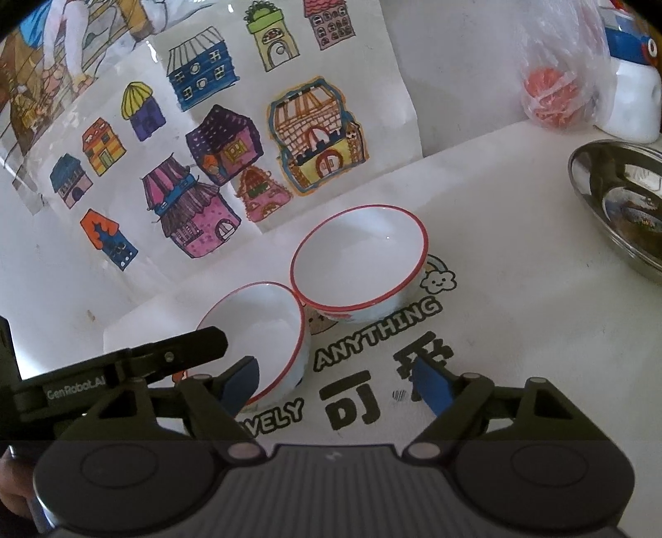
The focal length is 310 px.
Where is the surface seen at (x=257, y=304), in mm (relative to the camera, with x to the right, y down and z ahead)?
(-54, 12, 210)

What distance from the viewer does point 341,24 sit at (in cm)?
19.6

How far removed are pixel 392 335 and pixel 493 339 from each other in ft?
0.205

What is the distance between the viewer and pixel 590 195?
0.492ft

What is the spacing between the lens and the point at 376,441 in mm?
149

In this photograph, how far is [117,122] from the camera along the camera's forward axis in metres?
0.195

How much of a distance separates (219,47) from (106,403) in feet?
0.871

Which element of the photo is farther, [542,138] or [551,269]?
[542,138]

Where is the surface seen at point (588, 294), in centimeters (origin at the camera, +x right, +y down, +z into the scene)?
(16.0, 0.4, 14.4)

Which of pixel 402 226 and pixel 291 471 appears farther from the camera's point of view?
pixel 402 226

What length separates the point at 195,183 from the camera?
260 millimetres

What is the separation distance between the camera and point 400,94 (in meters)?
0.250

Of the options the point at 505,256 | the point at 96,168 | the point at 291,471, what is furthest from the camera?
the point at 96,168

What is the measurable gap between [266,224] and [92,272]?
0.227m

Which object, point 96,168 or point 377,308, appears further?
point 96,168

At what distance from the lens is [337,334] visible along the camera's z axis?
0.666ft

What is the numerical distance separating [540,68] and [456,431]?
0.368 m

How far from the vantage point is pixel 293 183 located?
0.945 ft

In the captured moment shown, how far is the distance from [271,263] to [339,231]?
8.7 centimetres

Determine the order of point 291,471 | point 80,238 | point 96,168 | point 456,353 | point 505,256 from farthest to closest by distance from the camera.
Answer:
point 80,238 → point 96,168 → point 505,256 → point 456,353 → point 291,471

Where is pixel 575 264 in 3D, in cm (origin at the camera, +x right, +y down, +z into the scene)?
(16.3, -1.6, 16.0)

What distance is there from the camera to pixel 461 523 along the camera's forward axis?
34 millimetres

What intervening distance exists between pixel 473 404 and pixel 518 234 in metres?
0.171
